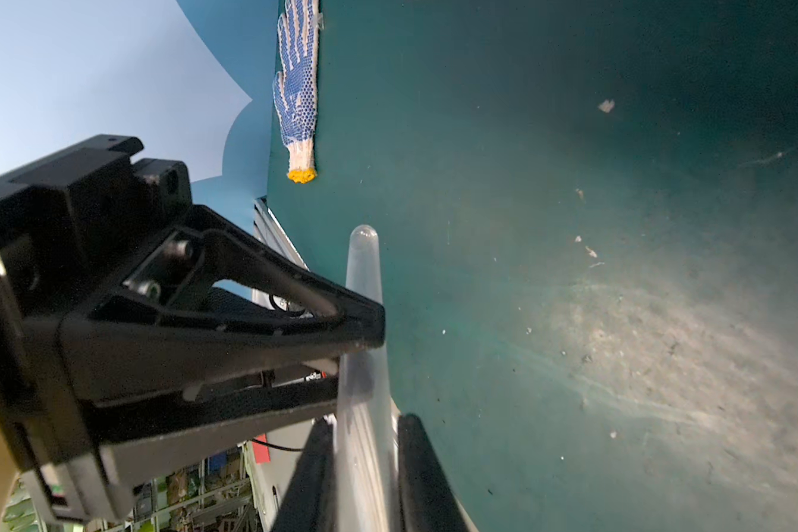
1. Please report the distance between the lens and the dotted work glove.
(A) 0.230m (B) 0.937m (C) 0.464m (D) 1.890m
(C)
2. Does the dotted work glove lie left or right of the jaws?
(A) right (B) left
(B)
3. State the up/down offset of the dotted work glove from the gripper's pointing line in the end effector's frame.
Up 0.013m
